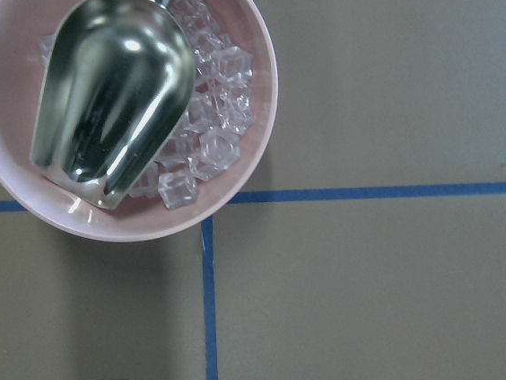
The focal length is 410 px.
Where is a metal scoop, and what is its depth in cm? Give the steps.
Position in the image: (117, 87)
Edge pixels: (52, 52), (192, 89)
Apparent size = √((192 − 52)² + (89 − 52)²) = 145 px
True size ≈ 9.6 cm
Distance from the camera = focal length × true size ÷ apparent size = 410 × 9.6 ÷ 145 = 27.1 cm
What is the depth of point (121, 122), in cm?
28.6
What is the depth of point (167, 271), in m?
0.361
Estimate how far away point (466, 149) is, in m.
0.363
